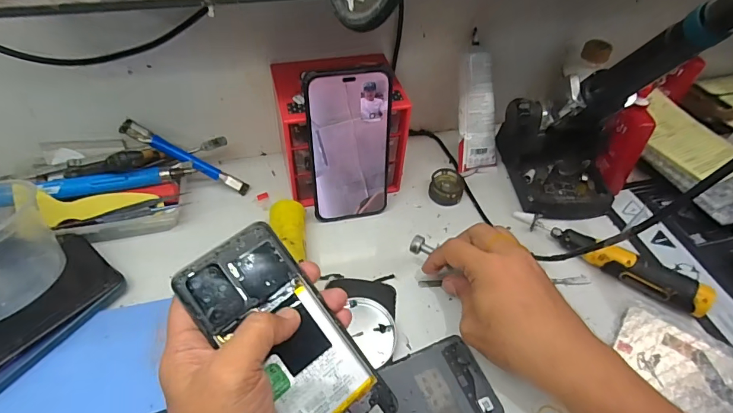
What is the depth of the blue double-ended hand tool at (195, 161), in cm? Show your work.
Edge pixels: (121, 124), (249, 189)
Physical size parallel to the image plane ≈ 15.6 cm
Apparent size = √((249 - 121)² + (189 - 124)²) = 144 px
Focal length ≈ 410 px
Distance = focal length × physical size / apparent size = 410 × 15.6 / 144 = 44.4 cm
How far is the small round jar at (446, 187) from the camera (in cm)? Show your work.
Edge pixels: (446, 167), (446, 206)
Physical size parallel to the image plane ≈ 4.5 cm
Apparent size = 206 - 167 = 39 px
Distance = focal length × physical size / apparent size = 410 × 4.5 / 39 = 47.3 cm
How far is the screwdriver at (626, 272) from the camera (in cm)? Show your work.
Edge pixels: (550, 233), (712, 306)
Physical size parallel to the image plane ≈ 17.4 cm
Apparent size = √((712 - 550)² + (306 - 233)²) = 178 px
Distance = focal length × physical size / apparent size = 410 × 17.4 / 178 = 40.1 cm
